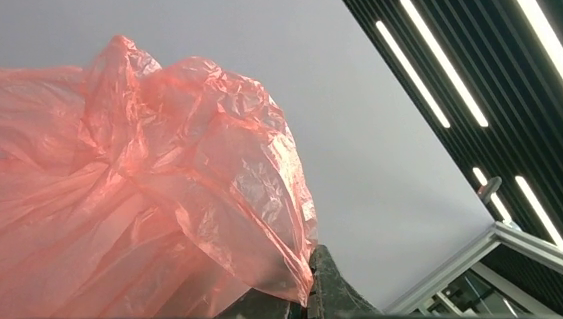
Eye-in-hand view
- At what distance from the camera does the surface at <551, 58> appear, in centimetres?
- Roughly 220.3 centimetres.
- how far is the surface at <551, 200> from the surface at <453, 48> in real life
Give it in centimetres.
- Roughly 139.9 centimetres.
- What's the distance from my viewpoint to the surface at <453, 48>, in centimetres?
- Roughly 312.3 centimetres.
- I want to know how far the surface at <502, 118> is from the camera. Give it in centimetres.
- Roughly 310.0 centimetres.
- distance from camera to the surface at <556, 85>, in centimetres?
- Roughly 233.3 centimetres.
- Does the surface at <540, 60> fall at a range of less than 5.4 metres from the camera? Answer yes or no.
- Yes.
